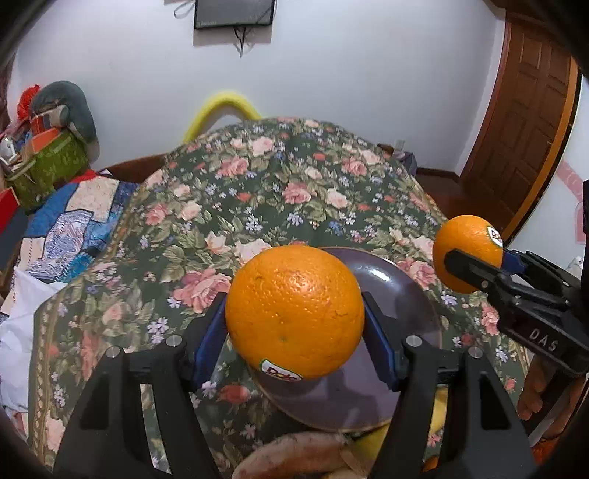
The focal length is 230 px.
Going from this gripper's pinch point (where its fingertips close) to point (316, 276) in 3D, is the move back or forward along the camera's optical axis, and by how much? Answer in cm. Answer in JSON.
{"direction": "back", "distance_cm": 4.1}

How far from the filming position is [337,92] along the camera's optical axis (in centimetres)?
116.5

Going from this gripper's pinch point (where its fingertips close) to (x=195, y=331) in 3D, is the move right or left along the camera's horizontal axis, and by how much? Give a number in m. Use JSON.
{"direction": "left", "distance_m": 0.039}

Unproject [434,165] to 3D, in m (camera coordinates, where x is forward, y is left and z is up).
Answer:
(1.752, -1.294, 0.671)

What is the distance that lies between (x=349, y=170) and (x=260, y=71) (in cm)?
99.3

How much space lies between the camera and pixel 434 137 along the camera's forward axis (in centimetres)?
152.1

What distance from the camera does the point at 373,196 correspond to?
0.39 m

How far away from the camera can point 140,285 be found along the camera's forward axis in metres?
0.19

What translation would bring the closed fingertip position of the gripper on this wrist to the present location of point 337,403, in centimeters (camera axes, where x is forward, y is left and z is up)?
(1.7, -3.5, -10.1)

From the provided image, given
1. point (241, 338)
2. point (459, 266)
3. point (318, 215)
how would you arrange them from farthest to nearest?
point (318, 215) > point (459, 266) > point (241, 338)

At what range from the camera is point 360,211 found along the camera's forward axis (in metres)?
0.36

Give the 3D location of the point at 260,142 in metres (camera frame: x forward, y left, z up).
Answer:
(0.444, 0.074, 0.200)

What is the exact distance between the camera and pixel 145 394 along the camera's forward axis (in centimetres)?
12.2

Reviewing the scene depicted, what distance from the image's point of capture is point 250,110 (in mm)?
1132

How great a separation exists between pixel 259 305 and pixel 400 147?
6.058 feet

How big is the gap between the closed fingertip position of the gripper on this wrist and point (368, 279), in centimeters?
13.8

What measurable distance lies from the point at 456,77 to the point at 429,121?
19.33 inches

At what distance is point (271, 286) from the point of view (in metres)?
0.09

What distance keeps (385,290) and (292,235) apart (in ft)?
0.46

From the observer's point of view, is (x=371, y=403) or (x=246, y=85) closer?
(x=371, y=403)

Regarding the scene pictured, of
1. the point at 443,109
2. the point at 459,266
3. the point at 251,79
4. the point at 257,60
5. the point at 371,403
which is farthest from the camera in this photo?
the point at 443,109

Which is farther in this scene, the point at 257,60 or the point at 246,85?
the point at 246,85

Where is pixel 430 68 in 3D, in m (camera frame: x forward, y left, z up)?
(1.050, -0.955, 1.196)

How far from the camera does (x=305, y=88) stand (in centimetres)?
111.7

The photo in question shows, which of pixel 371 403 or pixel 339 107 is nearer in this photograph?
pixel 371 403

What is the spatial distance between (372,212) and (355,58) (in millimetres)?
1233

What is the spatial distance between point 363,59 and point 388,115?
1.505 feet
